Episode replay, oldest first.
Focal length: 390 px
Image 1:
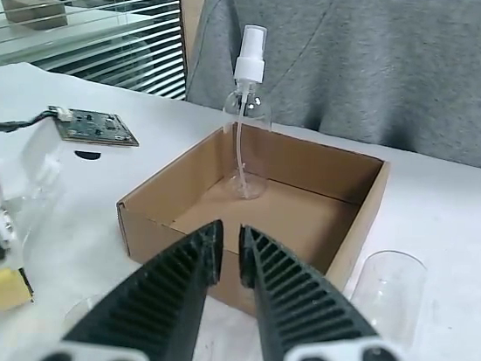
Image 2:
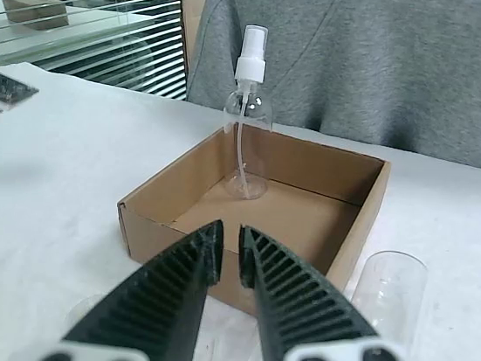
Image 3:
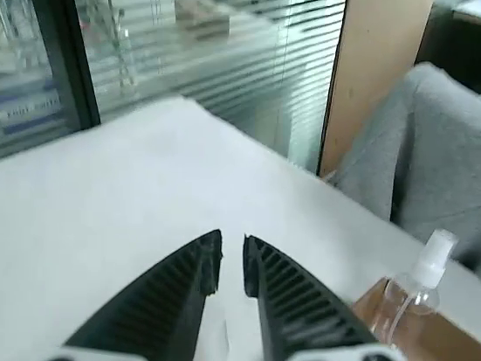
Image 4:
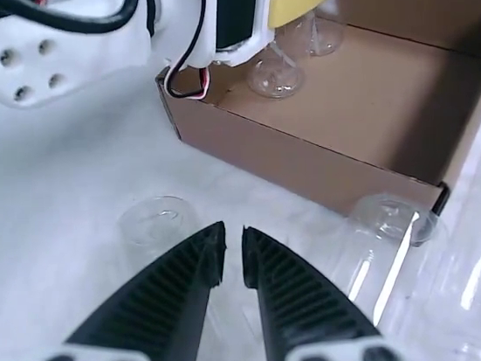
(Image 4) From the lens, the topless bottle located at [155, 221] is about 22.3 cm away.
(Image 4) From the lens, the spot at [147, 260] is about 21.0 cm away.
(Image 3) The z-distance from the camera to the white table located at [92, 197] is 51.8 cm.
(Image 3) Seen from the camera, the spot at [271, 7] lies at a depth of 87.1 cm.
